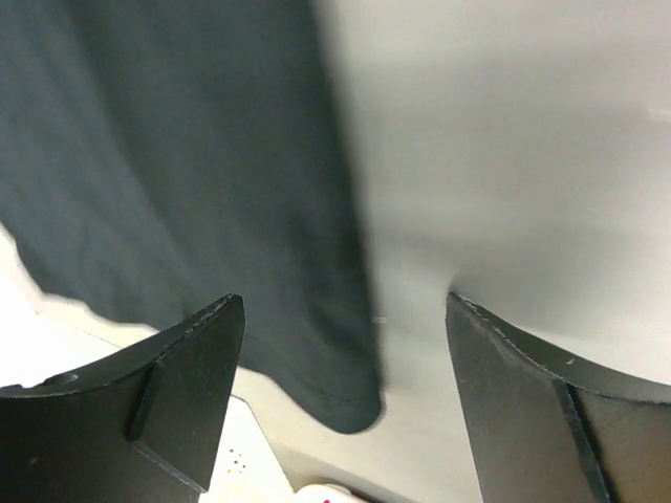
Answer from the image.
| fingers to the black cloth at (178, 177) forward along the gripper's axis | 2.6 inches |
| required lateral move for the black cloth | left |
